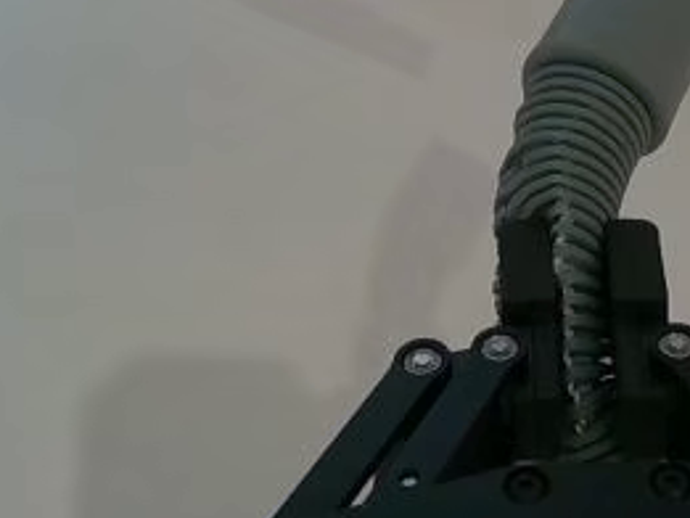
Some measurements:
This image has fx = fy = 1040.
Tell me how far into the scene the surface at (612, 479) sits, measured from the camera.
11.6 centimetres

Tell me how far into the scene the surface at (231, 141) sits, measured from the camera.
31.3 centimetres

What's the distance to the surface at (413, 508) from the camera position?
11.7 centimetres

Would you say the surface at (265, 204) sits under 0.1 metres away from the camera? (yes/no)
no

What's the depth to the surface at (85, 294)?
27.8 centimetres

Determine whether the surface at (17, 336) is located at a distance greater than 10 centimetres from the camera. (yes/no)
yes

